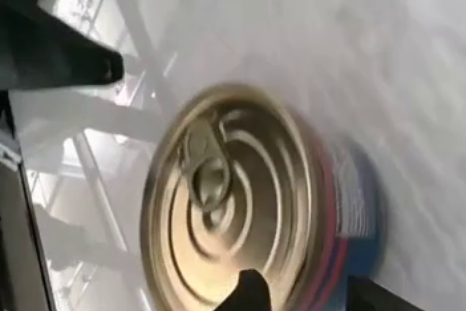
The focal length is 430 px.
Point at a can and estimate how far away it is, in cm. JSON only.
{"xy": [260, 201], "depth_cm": 13.2}
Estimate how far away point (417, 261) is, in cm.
13.6
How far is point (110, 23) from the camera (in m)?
0.318
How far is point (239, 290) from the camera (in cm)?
9.4
